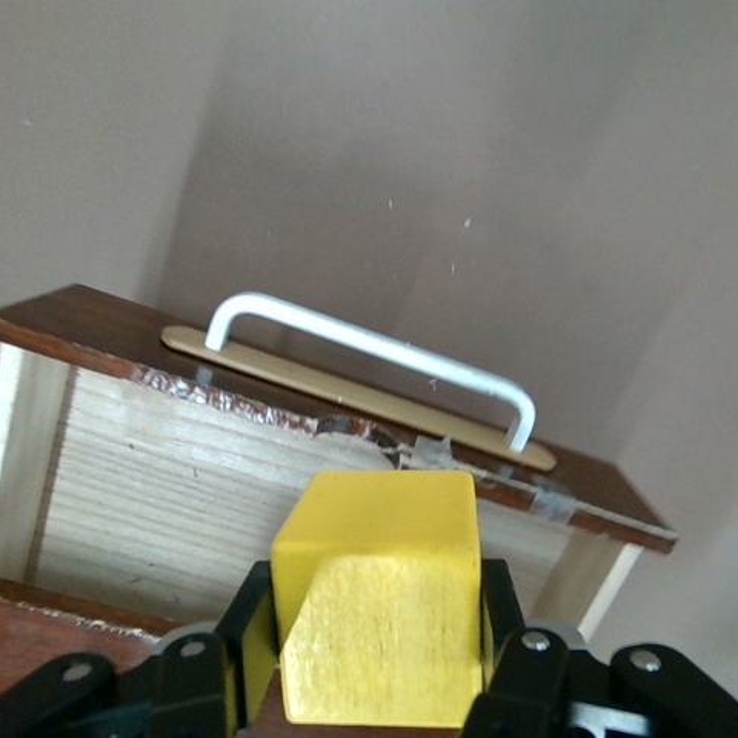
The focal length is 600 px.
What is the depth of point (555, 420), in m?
0.470
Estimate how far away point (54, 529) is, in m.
0.339
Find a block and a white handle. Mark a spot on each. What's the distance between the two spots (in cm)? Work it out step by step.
Block: pixel (374, 598), depth ≈ 13.8 cm
White handle: pixel (369, 351), depth ≈ 28.5 cm
Gap across the image ≈ 6.4 cm
Depth gap = 28.5 − 13.8 = 14.7 cm
Total distance = √(gap across the image² + depth gap²) = √(6.4² + 14.7²) = 16.0 cm
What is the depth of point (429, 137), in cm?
39.1
